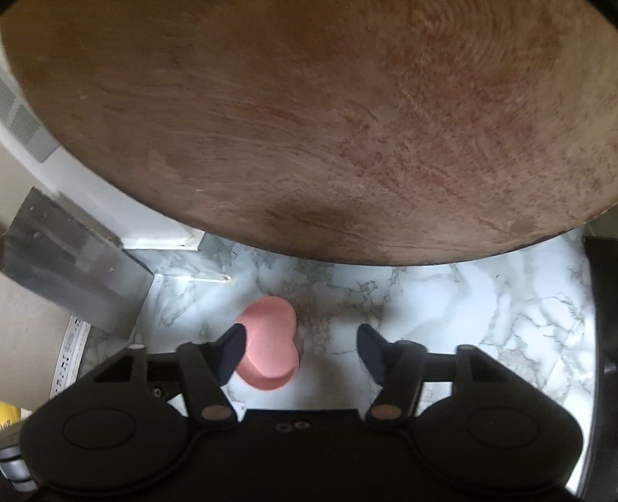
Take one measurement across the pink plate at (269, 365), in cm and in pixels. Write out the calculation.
True size ≈ 7.6 cm
Opposite edges: (267, 296), (268, 390)
Size in the image = √((268 - 267)² + (390 - 296)²) = 94 px
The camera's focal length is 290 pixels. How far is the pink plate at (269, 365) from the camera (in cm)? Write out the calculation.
Depth = focal length · true size / size in the image = 290 · 7.6 / 94 = 23.4 cm
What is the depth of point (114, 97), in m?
0.096
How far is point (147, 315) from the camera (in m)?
0.308
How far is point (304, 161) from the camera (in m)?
0.135
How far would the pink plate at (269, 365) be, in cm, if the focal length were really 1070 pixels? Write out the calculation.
Depth = focal length · true size / size in the image = 1070 · 7.6 / 94 = 86.5 cm
